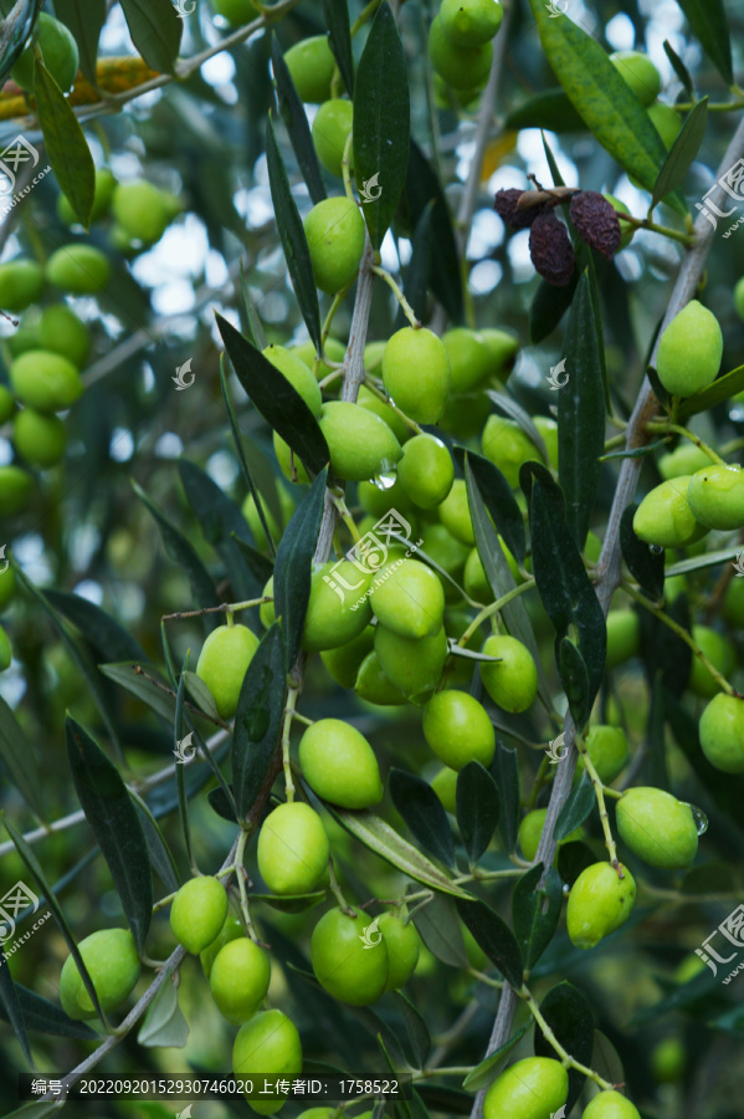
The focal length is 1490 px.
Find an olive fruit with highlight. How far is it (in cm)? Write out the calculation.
Pixel: (102, 971)
Opposite edges: (68, 1017), (131, 933)
Apparent size = √((131 - 68)² + (1017 - 933)²) = 105 px
Physical size ≈ 2.1 cm
Depth = focal length · physical size / apparent size = 1490 · 2.1 / 105 = 29.8 cm
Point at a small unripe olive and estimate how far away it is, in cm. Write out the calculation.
Pixel: (689, 351)
Opposite edges: (678, 396), (701, 303)
Apparent size = √((701 - 678)² + (396 - 303)²) = 96 px
Physical size ≈ 2.0 cm
Depth = focal length · physical size / apparent size = 1490 · 2.0 / 96 = 31.0 cm
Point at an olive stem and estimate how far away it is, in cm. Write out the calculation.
Pixel: (680, 634)
Opposite edges: (624, 580), (735, 693)
Apparent size = √((735 - 624)² + (693 - 580)²) = 158 px
Physical size ≈ 3.5 cm
Depth = focal length · physical size / apparent size = 1490 · 3.5 / 158 = 33.0 cm
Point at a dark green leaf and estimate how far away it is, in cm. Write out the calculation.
Pixel: (580, 415)
Opposite edges: (580, 550), (585, 271)
Apparent size = √((585 - 580)² + (550 - 271)²) = 279 px
Physical size ≈ 6.2 cm
Depth = focal length · physical size / apparent size = 1490 · 6.2 / 279 = 33.1 cm
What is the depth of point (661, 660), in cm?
41.1
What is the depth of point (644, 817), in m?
0.308
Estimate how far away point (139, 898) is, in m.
0.309
